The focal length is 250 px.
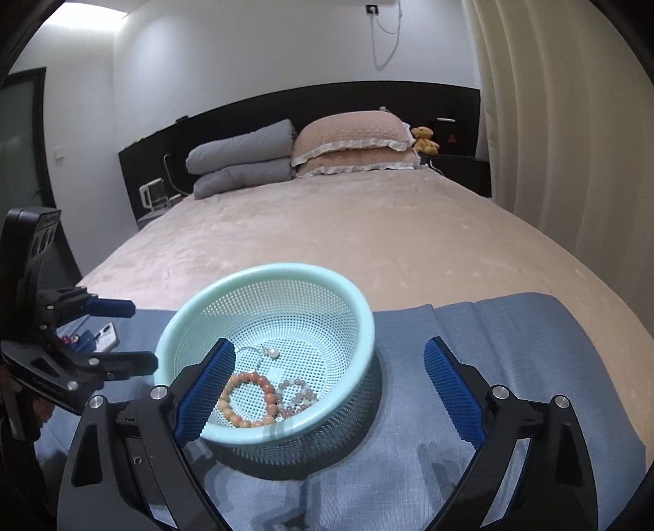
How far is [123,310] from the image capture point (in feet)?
0.618

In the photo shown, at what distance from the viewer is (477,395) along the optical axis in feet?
0.218

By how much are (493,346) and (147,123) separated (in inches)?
95.35

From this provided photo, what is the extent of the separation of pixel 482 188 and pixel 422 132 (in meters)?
0.540

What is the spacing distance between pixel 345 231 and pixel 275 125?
105.9cm

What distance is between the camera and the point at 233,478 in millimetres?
152

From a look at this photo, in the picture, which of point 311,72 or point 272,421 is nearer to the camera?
point 272,421

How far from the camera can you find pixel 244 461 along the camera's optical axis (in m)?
0.168

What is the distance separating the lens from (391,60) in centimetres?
123.1

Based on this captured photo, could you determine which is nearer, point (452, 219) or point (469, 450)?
point (469, 450)

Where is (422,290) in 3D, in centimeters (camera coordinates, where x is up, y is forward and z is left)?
(-2.5, 33.9, -13.6)

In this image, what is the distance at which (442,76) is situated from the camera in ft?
4.084

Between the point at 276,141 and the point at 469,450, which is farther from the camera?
the point at 276,141

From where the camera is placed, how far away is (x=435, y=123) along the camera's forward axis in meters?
1.390

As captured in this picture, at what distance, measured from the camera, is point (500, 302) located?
27.9 cm

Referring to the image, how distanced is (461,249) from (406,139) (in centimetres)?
98.6

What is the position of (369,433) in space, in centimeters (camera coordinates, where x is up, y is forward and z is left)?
(-14.1, 18.5, -3.7)

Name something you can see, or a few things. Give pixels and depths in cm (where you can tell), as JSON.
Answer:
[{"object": "mint perforated basket", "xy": [360, 310], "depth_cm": 21.2}, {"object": "pink bedspread", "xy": [327, 228], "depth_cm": 58.3}, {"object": "pale pink bead bracelet", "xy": [298, 398]}, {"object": "orange bead bracelet", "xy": [268, 389]}, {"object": "pearl", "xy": [271, 353], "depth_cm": 26.9}, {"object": "blue cloth", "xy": [510, 347], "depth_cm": 21.9}]
